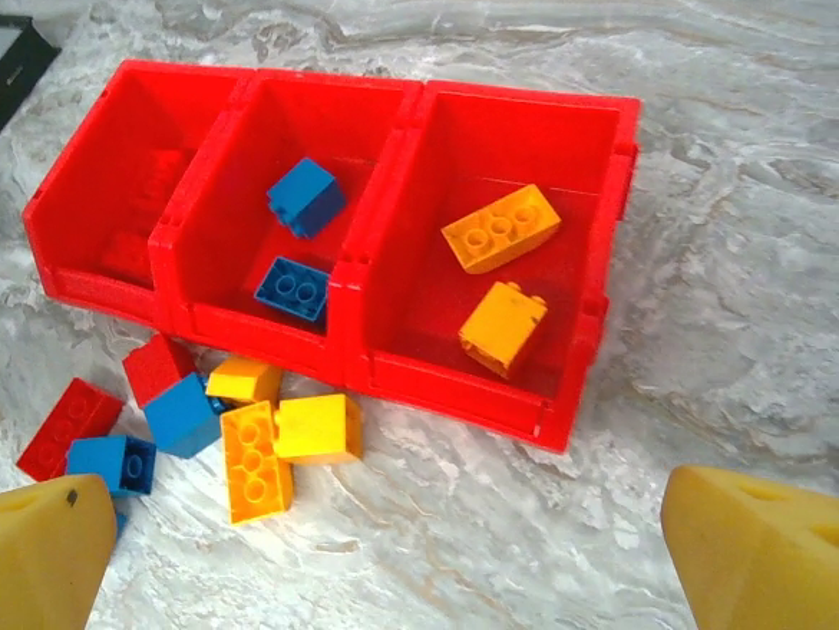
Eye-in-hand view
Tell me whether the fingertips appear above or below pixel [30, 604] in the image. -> Above.
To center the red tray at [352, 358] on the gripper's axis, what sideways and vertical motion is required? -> Left 1.6 centimetres, down 9.0 centimetres.
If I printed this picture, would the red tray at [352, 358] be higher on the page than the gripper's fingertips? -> Yes.
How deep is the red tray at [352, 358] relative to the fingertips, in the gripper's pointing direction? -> Roughly 18.5 centimetres.
